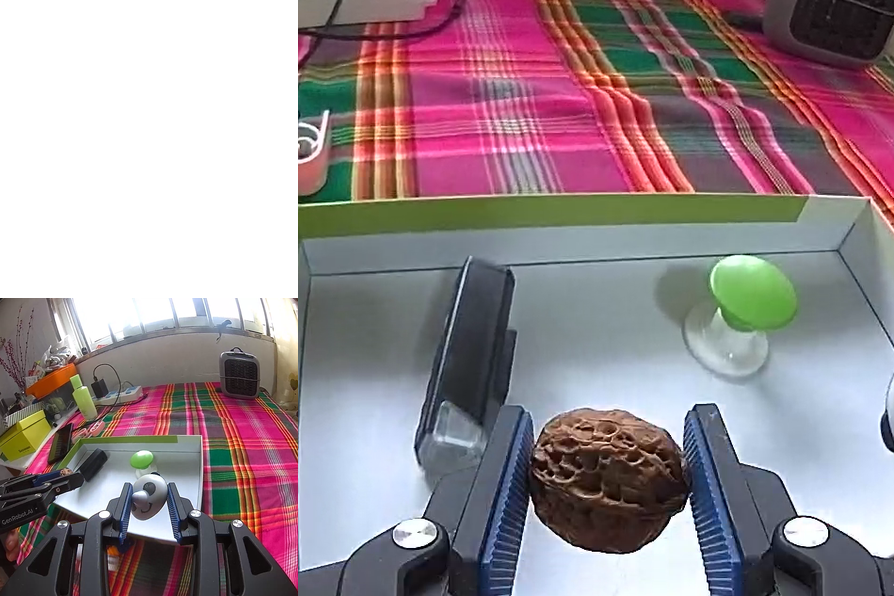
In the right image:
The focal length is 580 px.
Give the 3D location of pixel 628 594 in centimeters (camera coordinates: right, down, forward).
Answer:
(0.9, 8.6, 15.2)

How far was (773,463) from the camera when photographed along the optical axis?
188 millimetres

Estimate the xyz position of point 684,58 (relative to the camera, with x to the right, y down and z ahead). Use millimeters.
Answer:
(61, -166, 376)

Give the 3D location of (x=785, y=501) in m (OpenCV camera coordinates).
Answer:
(0.031, 0.034, 0.088)

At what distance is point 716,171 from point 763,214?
2.66 inches

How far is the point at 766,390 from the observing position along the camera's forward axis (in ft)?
0.68

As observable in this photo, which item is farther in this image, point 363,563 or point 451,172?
point 451,172

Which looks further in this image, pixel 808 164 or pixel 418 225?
pixel 808 164

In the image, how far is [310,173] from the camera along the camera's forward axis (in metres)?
0.22

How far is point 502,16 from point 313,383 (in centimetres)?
30.6

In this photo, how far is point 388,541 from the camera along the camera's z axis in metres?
0.08

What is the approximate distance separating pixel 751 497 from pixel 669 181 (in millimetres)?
209

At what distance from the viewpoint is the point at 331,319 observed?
19.2cm

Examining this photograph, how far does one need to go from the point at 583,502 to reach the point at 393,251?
13.3 cm

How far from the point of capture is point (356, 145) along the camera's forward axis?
10.04 inches

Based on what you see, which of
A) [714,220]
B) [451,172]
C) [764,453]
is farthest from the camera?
[451,172]

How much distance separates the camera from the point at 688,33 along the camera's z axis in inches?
16.28

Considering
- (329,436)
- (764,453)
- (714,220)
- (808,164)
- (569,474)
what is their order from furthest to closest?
(808,164)
(714,220)
(764,453)
(329,436)
(569,474)

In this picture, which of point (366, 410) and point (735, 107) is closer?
point (366, 410)

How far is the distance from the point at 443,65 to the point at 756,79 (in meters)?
0.22

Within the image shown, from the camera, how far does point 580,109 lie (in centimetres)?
30.0

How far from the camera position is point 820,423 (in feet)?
0.66
